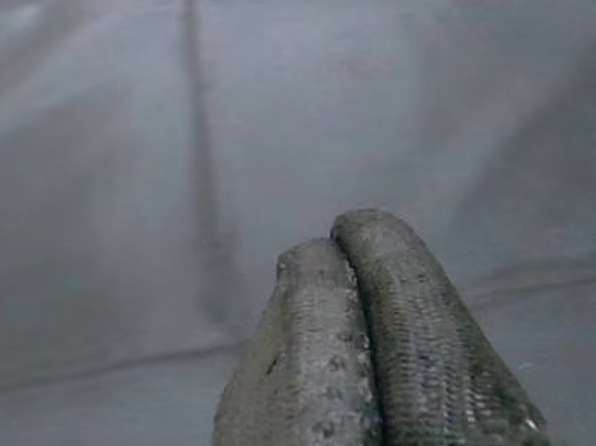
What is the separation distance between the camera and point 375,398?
0.062m

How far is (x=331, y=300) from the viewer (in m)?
0.071

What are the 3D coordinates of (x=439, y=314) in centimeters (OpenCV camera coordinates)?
(1.5, 1.0, 6.7)

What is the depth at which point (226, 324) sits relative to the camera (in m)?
0.190

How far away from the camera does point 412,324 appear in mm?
66

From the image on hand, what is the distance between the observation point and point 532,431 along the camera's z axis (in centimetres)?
5.9

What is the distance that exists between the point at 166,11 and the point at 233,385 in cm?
26.1

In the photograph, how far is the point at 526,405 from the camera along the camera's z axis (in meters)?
0.061

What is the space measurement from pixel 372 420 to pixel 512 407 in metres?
0.014

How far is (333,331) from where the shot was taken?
0.218 ft

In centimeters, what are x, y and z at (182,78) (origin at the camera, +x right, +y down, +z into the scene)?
(-4.9, -6.1, 26.1)

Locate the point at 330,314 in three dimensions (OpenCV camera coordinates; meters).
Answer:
(0.004, 0.010, 0.069)

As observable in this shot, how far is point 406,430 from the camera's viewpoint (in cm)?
5.8

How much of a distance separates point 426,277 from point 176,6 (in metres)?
0.260

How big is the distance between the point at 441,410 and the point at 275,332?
0.020 meters

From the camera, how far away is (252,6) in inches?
11.57
